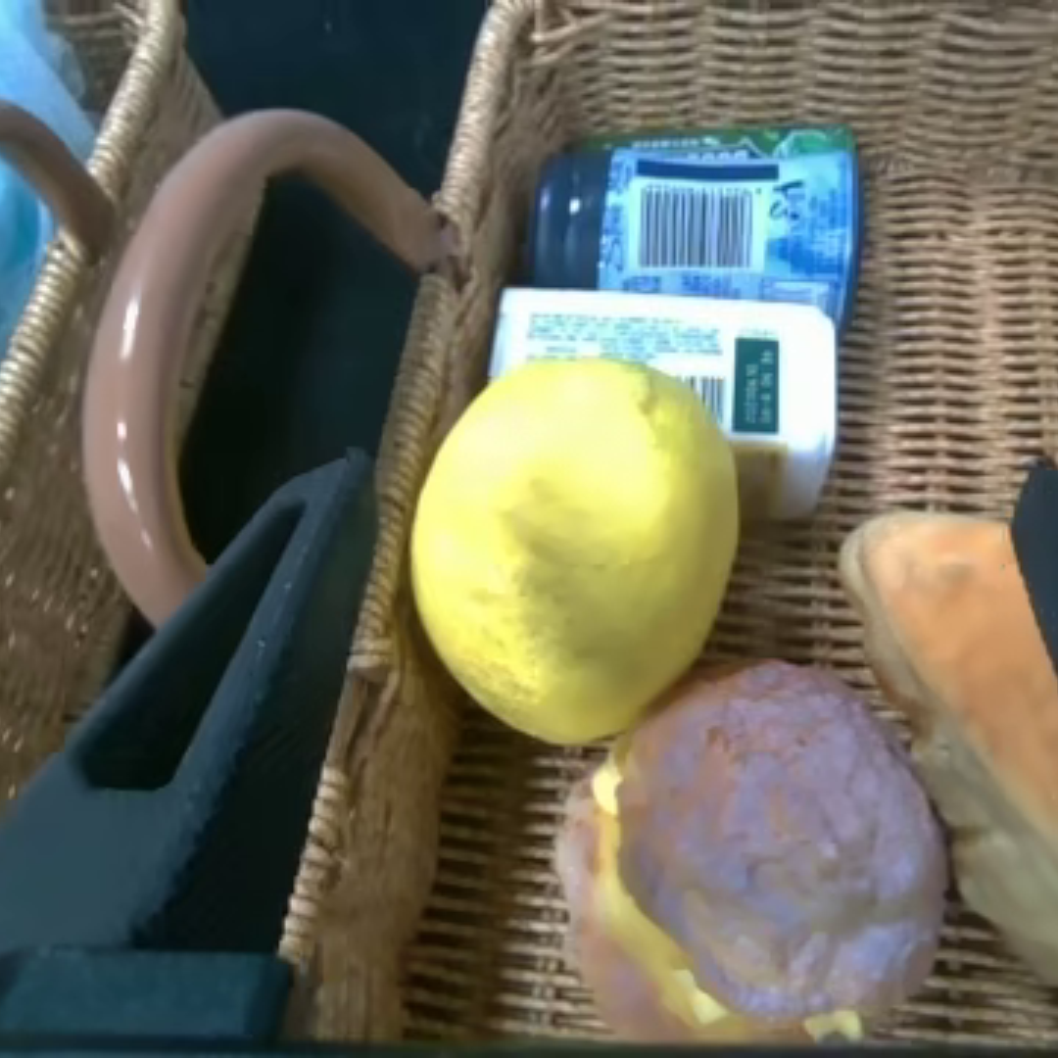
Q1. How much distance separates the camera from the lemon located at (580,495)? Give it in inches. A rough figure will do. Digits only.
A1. 6

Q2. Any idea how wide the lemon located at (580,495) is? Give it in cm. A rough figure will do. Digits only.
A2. 6

